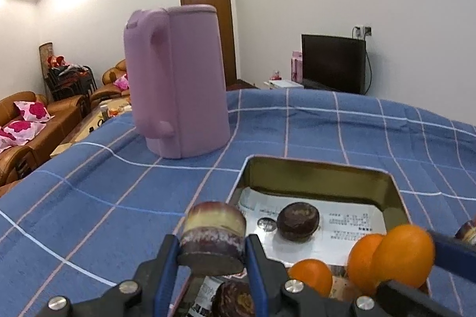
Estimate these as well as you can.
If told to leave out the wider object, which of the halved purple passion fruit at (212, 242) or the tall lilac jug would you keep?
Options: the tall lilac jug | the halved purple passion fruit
the halved purple passion fruit
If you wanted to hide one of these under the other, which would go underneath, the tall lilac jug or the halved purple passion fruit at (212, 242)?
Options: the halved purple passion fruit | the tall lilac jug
the halved purple passion fruit
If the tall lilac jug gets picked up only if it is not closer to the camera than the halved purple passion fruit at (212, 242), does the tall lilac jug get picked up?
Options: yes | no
yes
